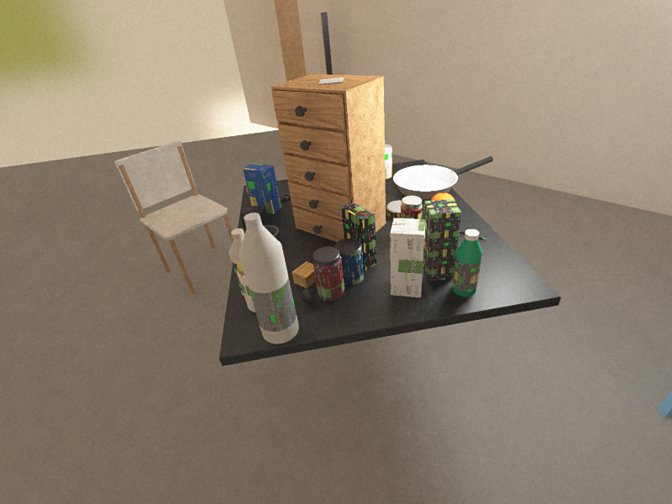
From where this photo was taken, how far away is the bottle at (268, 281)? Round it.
74cm
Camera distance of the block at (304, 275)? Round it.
98cm
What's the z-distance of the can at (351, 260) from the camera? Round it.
93cm
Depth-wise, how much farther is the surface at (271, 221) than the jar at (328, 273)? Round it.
44cm
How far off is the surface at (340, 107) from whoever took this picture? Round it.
89cm
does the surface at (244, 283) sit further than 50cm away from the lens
yes
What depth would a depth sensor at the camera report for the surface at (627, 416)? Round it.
151cm
